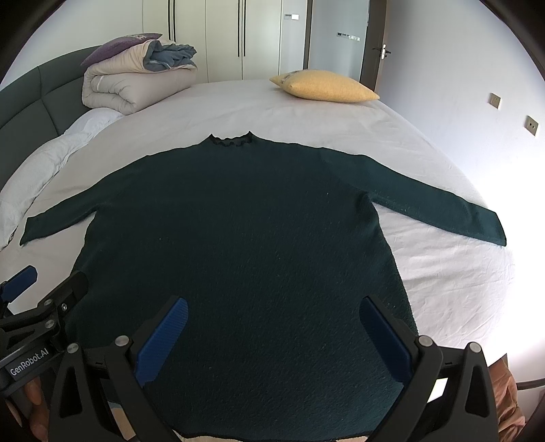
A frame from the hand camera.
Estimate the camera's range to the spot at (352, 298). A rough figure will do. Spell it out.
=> Twenty-one centimetres
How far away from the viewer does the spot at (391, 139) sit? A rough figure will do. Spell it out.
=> Fifty centimetres
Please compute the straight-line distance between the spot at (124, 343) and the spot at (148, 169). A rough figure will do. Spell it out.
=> Thirty-seven centimetres
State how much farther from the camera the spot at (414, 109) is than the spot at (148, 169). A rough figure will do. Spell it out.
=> Ninety-nine centimetres
